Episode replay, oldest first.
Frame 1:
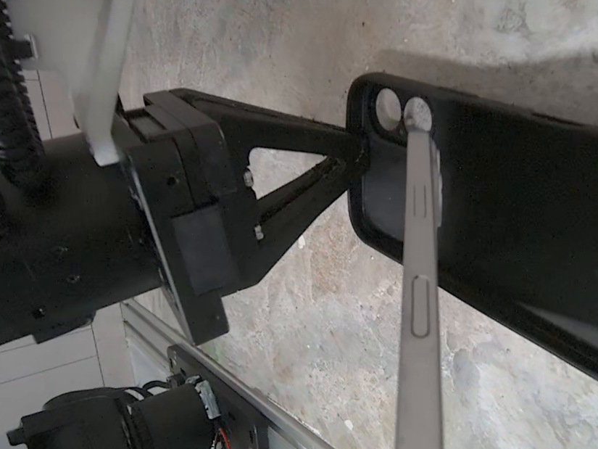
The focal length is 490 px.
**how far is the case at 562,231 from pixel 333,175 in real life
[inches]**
4.1 inches

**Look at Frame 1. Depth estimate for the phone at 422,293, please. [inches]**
3.9 inches

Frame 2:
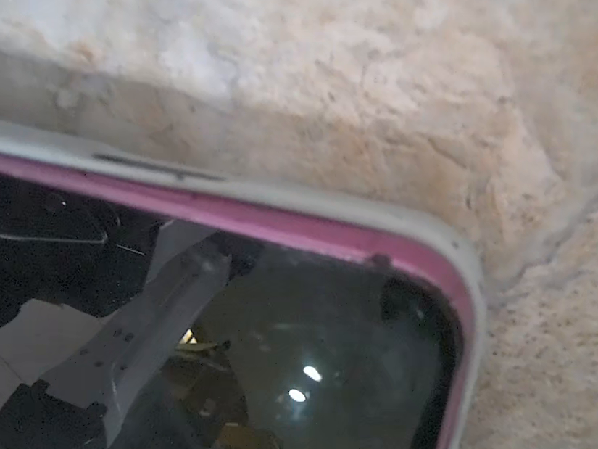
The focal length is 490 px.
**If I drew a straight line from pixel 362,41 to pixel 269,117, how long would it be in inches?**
0.7 inches

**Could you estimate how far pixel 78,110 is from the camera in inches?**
3.8 inches

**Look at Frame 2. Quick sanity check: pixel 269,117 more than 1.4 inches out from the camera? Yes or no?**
yes

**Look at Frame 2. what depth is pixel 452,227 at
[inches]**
3.0 inches

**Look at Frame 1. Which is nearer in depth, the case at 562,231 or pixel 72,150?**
the case at 562,231

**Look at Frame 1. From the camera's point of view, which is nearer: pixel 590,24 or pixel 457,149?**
pixel 590,24

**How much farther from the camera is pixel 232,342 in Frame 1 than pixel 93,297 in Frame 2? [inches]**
12.9 inches

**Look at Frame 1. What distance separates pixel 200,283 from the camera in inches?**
6.8 inches

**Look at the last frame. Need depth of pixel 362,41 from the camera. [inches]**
2.9 inches

